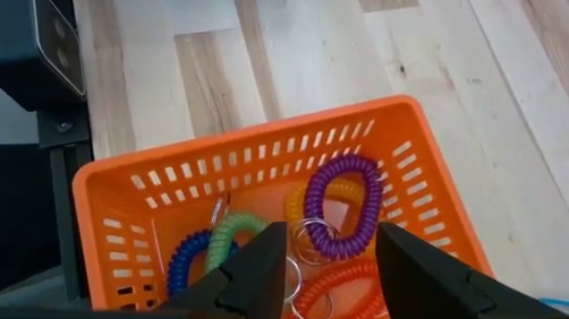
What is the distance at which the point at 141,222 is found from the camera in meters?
0.183

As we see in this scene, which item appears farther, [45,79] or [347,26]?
[347,26]

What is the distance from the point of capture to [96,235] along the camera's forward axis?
138mm

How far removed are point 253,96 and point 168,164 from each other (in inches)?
3.50

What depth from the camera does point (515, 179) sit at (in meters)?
0.234

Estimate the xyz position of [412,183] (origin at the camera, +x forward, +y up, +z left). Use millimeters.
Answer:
(181, -12, -63)

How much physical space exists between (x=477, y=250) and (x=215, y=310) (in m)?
0.133

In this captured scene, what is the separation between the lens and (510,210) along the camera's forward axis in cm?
22.6

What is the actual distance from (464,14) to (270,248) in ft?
0.885

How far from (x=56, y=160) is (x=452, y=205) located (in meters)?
0.202

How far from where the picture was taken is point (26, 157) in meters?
0.289

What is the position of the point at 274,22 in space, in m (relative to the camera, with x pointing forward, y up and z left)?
(0.251, 0.092, 0.006)

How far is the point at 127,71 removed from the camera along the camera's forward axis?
0.225 meters

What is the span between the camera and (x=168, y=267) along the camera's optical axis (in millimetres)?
186

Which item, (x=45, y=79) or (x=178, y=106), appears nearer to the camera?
(x=45, y=79)

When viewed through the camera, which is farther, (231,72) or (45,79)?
(231,72)

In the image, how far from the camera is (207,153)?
0.159 m

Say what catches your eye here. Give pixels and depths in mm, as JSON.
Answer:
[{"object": "orange basket", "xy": [410, 148], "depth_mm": 178}]
